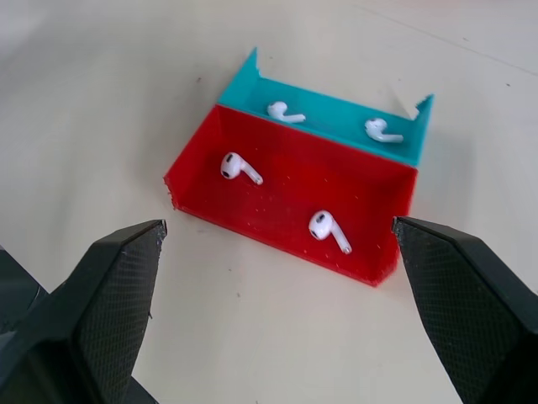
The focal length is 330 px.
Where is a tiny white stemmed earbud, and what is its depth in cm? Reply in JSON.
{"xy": [376, 125], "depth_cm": 26.8}
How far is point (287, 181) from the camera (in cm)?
25.3
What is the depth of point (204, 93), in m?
0.302
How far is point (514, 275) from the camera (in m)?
0.065
